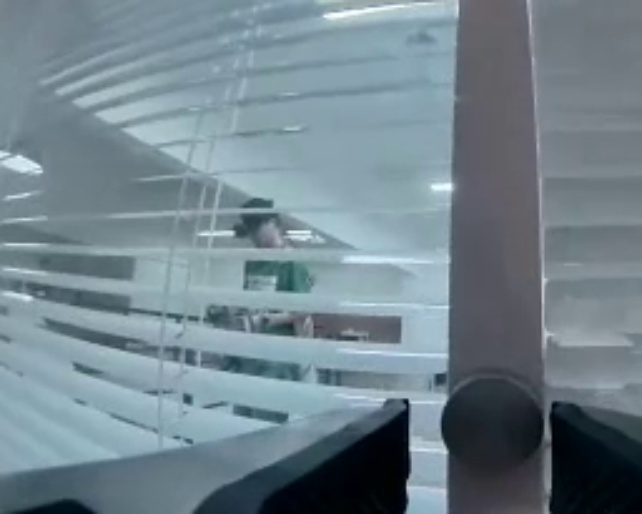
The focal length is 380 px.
Q1. For this image, determine the depth of the point at (525,134). Give it in metres.
A1. 0.118 metres.

Q2. I need to know if the point at (502,342) is closer than 0.06 metres to the camera. Answer yes or no.
A2. No.

Q3. At which pixel can you see a round knob, and how far away, in metres? If something is missing from the image, reply "can't see it".
A3. (492,419), 0.098 metres

